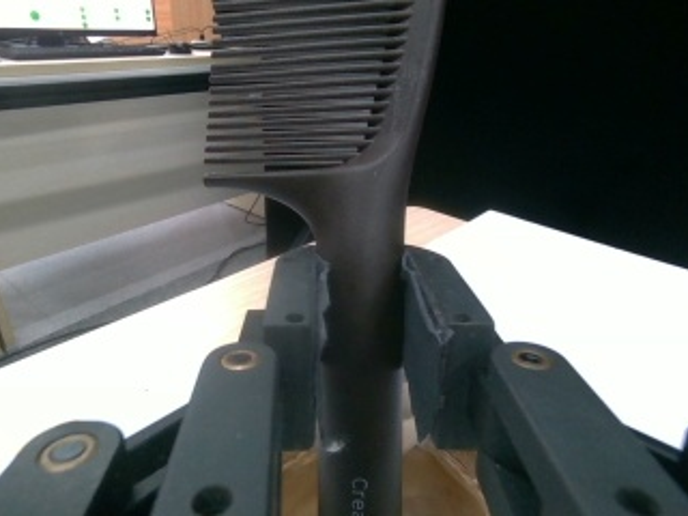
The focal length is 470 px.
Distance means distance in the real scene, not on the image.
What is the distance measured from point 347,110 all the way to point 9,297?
1.694 meters

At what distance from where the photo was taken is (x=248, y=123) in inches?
3.36

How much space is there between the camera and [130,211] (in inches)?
53.33

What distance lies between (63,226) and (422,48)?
4.493 ft

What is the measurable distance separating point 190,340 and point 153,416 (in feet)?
0.303

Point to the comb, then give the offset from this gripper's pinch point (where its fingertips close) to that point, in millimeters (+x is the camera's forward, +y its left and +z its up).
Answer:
[364, 216], offset (-30, -1, 15)

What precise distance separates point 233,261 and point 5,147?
885mm

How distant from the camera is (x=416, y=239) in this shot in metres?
0.484

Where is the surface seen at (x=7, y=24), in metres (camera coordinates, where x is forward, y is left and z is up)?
(1.177, 0.896, 0.622)

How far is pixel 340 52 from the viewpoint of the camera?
0.083m

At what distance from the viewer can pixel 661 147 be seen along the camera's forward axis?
2.226 ft

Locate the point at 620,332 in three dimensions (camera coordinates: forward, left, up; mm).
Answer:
(324, -185, -50)

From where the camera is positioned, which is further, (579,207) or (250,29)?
(579,207)

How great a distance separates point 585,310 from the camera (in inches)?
13.58

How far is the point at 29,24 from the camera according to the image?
1.212 m

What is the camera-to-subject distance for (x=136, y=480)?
0.060m

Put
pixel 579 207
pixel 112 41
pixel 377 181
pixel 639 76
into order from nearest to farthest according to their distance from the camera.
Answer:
1. pixel 377 181
2. pixel 639 76
3. pixel 579 207
4. pixel 112 41
